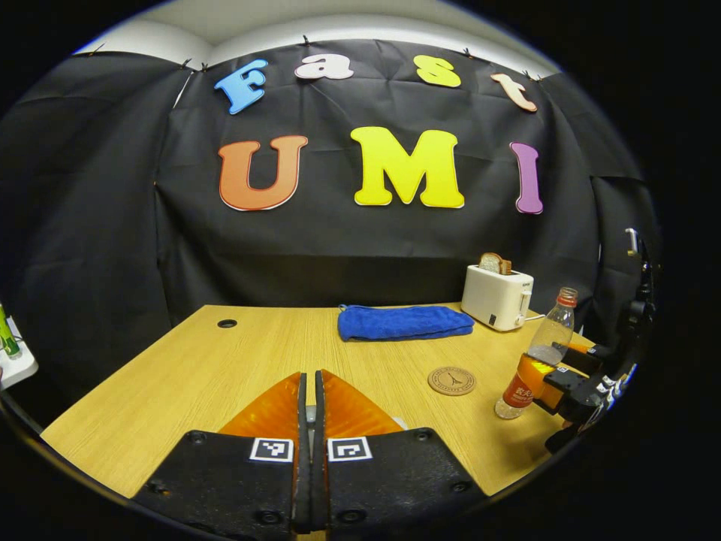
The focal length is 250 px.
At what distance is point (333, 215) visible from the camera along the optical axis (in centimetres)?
66.2

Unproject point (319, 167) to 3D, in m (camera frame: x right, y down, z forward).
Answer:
(-0.109, -0.348, 0.650)

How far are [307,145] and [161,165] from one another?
537mm

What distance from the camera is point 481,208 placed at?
2.194ft

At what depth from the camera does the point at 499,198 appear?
0.662 m

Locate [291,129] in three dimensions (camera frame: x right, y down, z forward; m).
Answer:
(-0.200, -0.528, 0.638)

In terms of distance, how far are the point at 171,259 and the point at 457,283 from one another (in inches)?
37.66

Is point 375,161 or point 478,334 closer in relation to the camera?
point 478,334

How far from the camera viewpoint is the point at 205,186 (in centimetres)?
61.3

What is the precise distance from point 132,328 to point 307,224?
70.7cm

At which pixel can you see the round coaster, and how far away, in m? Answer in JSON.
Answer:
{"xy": [451, 380], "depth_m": 0.358}

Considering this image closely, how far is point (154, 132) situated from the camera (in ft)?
1.597

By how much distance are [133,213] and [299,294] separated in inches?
25.43

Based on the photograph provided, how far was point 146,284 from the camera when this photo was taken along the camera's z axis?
1.847 feet

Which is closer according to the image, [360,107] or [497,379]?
[497,379]

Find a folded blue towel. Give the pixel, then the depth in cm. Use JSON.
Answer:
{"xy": [403, 323], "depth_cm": 55.1}

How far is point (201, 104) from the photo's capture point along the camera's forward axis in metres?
0.561

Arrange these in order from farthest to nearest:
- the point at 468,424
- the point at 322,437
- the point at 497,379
the point at 497,379 > the point at 468,424 > the point at 322,437

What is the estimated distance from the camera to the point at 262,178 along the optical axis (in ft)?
2.107

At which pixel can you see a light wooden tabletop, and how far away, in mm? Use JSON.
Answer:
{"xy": [195, 376], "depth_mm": 302}
